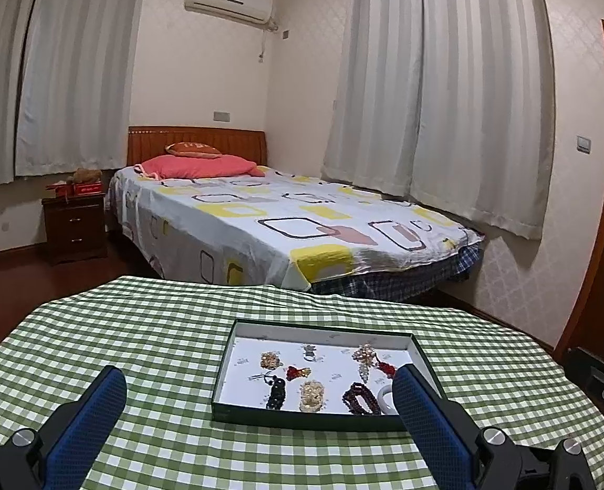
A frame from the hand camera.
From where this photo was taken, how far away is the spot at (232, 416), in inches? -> It's roughly 13.8 inches from the lens.
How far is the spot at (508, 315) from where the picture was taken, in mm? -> Looks like 1637 millimeters.
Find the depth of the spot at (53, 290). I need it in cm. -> Looks like 147.8 centimeters.
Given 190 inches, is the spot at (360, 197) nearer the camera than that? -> yes
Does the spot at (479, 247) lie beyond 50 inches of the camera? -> yes
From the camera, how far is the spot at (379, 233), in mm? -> Depth: 1234 millimeters.
